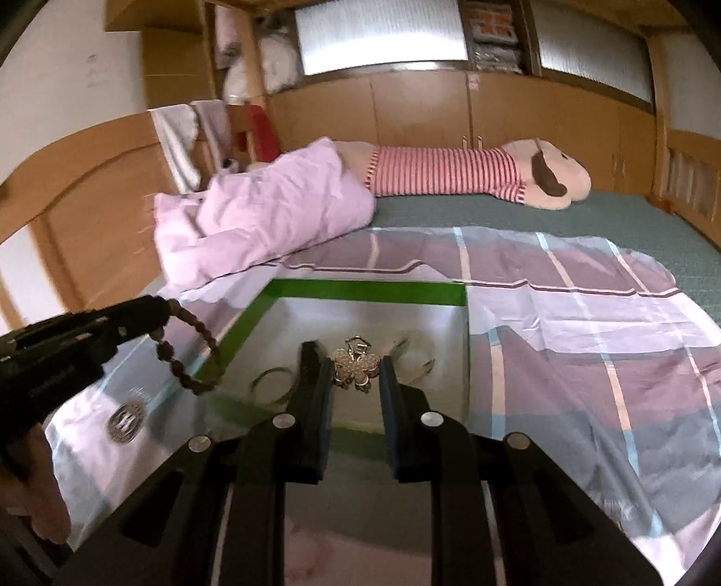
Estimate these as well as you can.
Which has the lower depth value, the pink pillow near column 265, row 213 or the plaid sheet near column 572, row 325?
The plaid sheet, I think.
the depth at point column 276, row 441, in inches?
Estimated at 2.6 in.
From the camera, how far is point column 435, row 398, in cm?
The depth is 28.5 cm.
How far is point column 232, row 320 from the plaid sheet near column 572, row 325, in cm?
About 54.4 cm, straight-line.
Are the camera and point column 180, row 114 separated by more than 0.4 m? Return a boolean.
True
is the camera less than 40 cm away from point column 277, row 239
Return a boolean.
False
